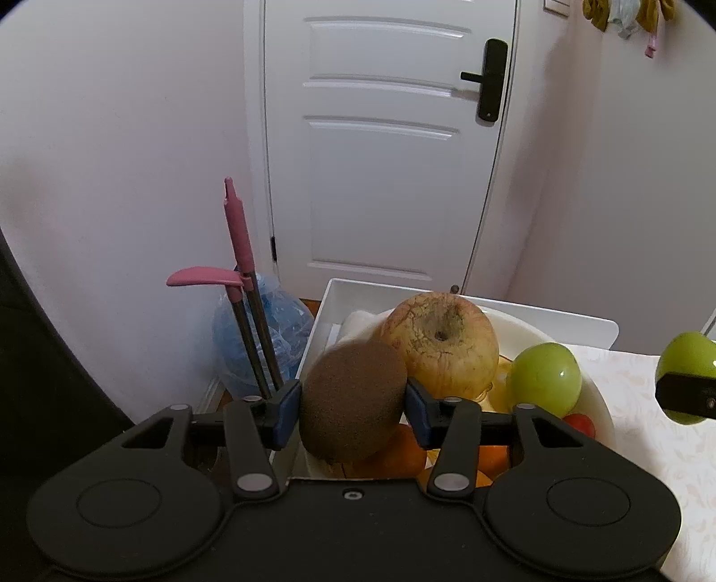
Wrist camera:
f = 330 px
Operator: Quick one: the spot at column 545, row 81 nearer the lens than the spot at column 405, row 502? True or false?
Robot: False.
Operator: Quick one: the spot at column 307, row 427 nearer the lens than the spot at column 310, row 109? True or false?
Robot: True.
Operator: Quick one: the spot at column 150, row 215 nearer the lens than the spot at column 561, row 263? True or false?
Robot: True.
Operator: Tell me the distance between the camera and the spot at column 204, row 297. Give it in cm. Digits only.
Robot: 92.8
